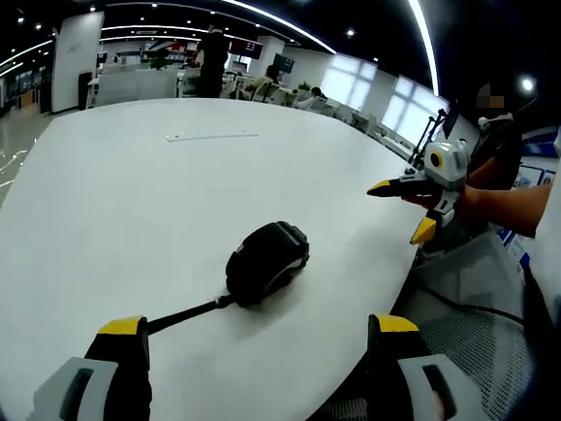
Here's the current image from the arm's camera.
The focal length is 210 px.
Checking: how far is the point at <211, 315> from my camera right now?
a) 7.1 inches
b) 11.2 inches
a
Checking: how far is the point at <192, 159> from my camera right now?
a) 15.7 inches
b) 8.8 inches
a
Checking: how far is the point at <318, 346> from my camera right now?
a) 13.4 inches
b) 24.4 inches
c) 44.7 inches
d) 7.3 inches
d
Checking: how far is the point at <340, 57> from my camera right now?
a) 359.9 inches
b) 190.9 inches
b
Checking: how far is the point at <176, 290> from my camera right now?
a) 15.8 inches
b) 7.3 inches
b
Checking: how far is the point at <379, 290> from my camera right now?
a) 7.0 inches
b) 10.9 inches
b
